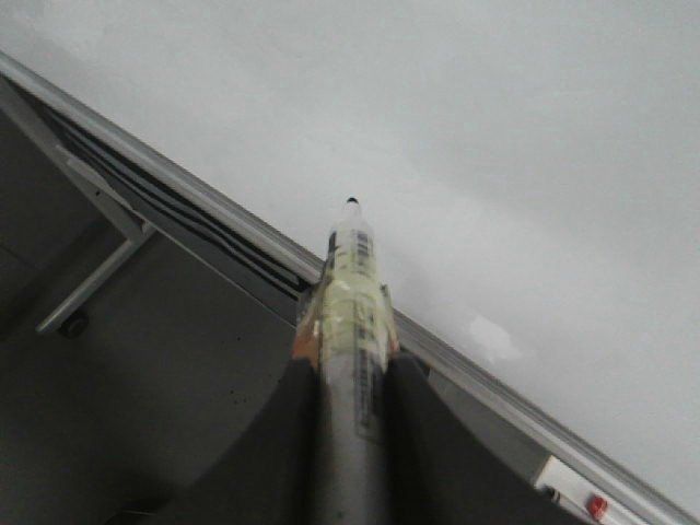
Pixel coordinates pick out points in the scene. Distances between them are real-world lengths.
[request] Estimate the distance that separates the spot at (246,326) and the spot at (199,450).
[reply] 10.2 inches
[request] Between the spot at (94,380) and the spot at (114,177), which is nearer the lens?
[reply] The spot at (114,177)
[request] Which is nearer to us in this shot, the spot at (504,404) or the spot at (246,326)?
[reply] The spot at (504,404)
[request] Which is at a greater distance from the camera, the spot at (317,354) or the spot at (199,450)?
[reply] The spot at (199,450)
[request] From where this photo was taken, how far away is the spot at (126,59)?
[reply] 14.0 inches
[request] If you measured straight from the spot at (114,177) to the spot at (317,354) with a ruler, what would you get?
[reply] 23.7 inches
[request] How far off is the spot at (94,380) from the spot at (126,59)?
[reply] 37.7 inches
